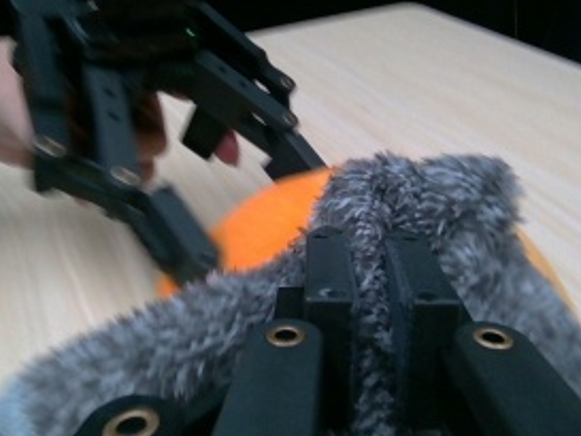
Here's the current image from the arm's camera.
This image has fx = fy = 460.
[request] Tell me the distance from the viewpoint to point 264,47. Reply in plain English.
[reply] Point 264,47 lies at roughly 53.0 cm from the camera.
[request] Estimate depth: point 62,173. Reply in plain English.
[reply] Looking through the camera, point 62,173 is about 14.8 cm away.
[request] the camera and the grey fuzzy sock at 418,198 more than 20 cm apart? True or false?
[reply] false
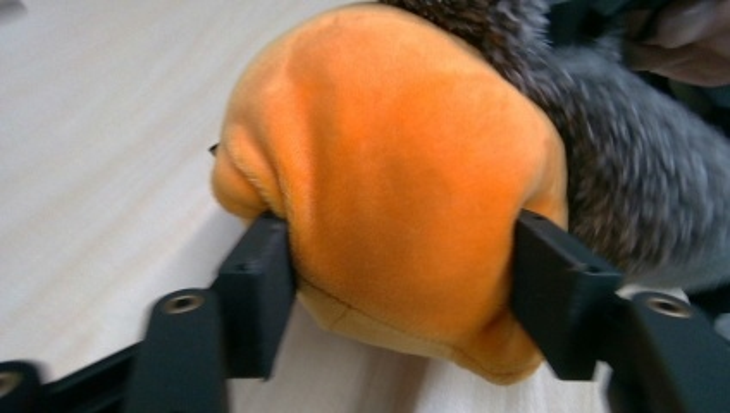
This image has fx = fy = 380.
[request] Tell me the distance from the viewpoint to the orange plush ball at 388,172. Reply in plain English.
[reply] The orange plush ball at 388,172 lies at roughly 7.9 cm from the camera.
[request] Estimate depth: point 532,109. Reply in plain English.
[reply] Looking through the camera, point 532,109 is about 9.5 cm away.
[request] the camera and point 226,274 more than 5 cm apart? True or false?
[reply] true
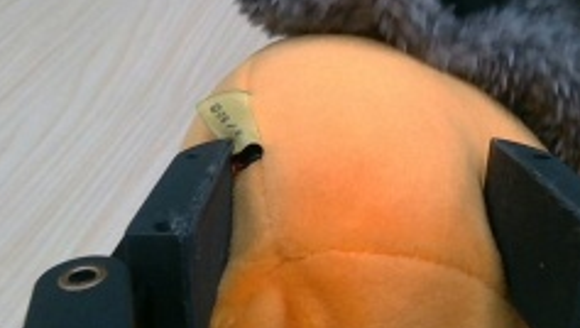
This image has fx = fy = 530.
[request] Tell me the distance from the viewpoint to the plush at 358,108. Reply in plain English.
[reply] The plush at 358,108 lies at roughly 9.4 cm from the camera.
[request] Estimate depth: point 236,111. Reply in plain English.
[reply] Looking through the camera, point 236,111 is about 9.9 cm away.
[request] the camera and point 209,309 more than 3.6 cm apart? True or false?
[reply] true
